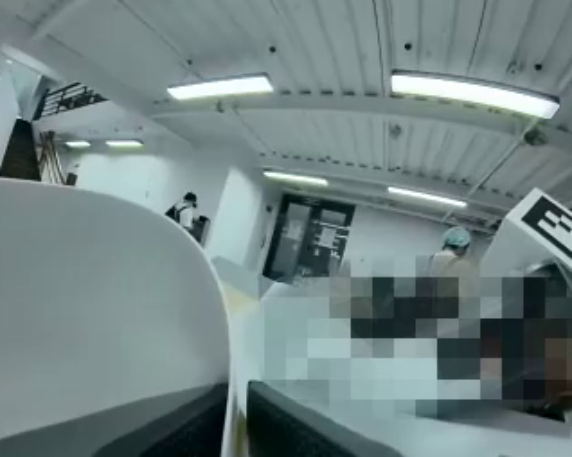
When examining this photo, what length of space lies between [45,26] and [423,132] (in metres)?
4.475

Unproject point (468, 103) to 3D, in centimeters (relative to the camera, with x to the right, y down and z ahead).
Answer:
(186.1, -126.0, 246.5)

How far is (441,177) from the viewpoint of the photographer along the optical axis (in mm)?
4317

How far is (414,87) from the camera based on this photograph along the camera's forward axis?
195.4cm

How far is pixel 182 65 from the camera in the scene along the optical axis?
9.526 ft

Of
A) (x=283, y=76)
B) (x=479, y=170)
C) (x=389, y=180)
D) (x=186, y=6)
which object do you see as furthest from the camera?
(x=389, y=180)

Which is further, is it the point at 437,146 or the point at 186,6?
the point at 437,146

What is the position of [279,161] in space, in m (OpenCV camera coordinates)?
(-0.106, -1.344, 5.388)

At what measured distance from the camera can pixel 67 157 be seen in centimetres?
564.0

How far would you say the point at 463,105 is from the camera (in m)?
2.514

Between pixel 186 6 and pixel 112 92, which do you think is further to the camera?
pixel 112 92

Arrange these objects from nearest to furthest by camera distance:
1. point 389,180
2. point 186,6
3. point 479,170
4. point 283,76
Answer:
point 186,6, point 283,76, point 479,170, point 389,180

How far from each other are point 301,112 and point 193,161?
2729 mm

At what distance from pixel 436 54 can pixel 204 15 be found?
202.3cm

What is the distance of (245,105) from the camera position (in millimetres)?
3385

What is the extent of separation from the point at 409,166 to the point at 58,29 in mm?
5241

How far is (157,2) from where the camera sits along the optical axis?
6.298 feet

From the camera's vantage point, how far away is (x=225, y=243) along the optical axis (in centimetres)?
519.9

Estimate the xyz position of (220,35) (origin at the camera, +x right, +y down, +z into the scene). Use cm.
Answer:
(-57.3, -190.9, 233.0)

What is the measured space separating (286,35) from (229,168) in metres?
2.904

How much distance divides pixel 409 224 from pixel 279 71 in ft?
14.224

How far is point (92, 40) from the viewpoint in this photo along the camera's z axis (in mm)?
2410

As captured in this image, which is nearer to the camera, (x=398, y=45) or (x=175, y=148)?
(x=398, y=45)
